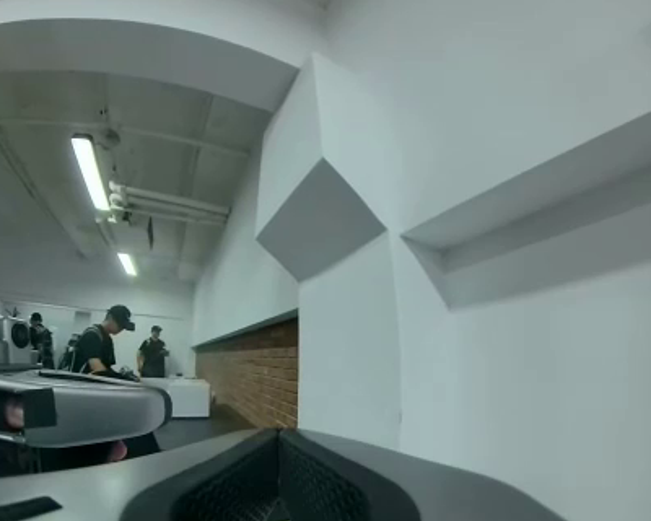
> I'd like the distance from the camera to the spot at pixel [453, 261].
57.3 centimetres
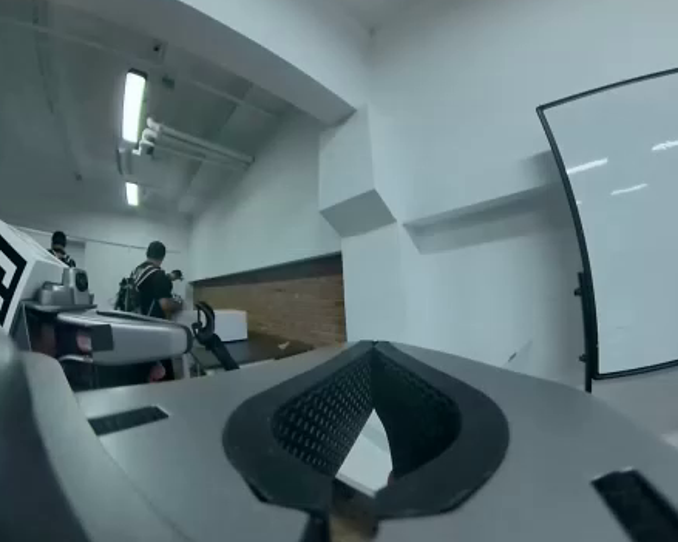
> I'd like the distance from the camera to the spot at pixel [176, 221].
485.4 centimetres
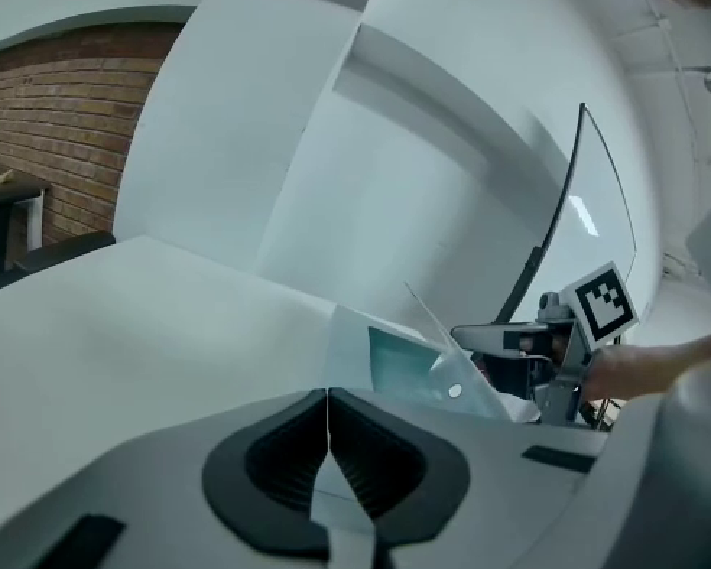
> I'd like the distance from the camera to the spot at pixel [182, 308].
26.2 centimetres
